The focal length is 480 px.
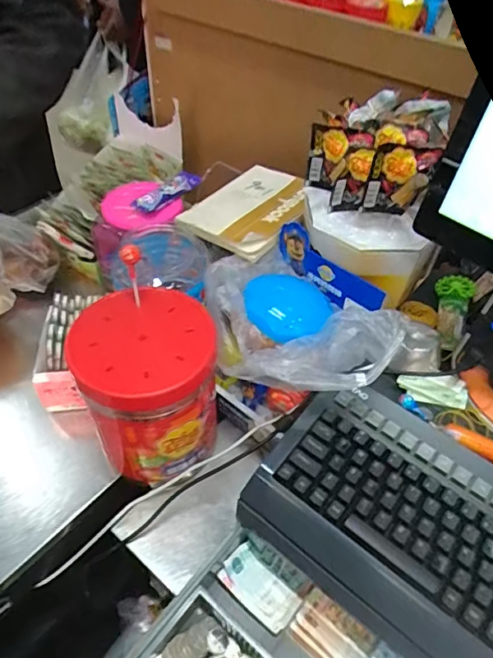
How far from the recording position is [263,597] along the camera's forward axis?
1.562ft

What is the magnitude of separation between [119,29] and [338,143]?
0.96 metres

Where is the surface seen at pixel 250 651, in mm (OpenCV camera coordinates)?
(3, 281, 420)

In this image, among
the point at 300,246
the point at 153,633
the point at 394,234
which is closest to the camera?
the point at 153,633

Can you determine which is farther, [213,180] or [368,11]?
[213,180]

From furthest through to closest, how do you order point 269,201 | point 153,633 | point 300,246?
point 269,201 → point 300,246 → point 153,633

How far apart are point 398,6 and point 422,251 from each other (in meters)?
0.32

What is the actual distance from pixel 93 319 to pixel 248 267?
209 millimetres

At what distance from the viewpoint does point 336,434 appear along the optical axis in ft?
1.61

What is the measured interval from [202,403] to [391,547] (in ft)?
0.74

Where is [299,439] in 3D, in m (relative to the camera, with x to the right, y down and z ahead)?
(0.054, 0.113, 0.494)

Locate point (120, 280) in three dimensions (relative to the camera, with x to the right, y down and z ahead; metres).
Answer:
(-0.162, -0.062, 0.620)

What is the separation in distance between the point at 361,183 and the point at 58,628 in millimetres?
775

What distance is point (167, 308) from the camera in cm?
52.4

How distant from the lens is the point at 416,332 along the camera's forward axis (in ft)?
1.83

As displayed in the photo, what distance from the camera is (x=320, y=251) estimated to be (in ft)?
1.98

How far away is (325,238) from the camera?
59.1 cm

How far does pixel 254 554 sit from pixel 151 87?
2.497 ft

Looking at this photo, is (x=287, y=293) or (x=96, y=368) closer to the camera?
(x=96, y=368)

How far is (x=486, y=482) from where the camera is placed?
45.5 centimetres

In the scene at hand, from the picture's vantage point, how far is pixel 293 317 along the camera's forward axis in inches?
23.04

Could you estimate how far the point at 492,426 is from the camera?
1.731 feet
